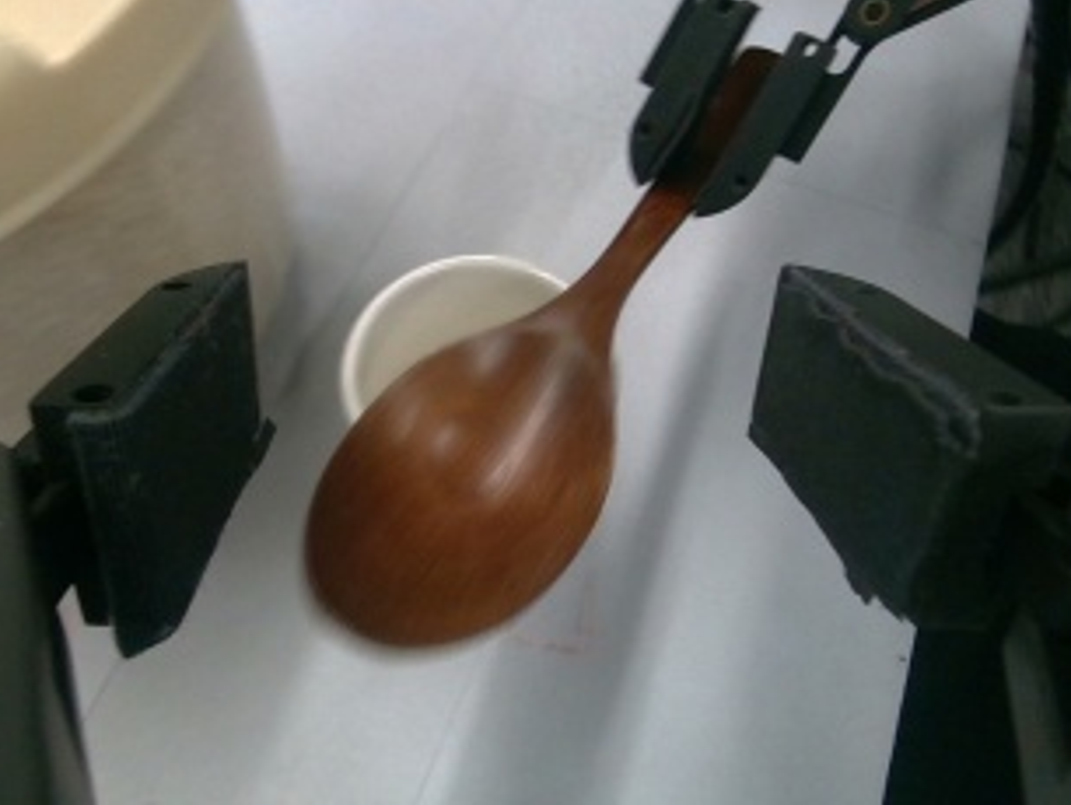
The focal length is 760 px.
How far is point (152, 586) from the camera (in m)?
0.082
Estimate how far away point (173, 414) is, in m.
0.085
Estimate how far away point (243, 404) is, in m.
0.105
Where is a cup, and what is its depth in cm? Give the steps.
Pixel: (428, 316)
Edges: (338, 374), (519, 260)
Apparent size = sqrt((519 - 338)**2 + (374 - 260)**2) = 214 px
Real size ~ 5.2 cm
Depth = focal length * real size / apparent size = 760 * 5.2 / 214 = 18.5 cm
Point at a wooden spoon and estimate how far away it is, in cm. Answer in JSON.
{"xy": [488, 467], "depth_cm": 11.1}
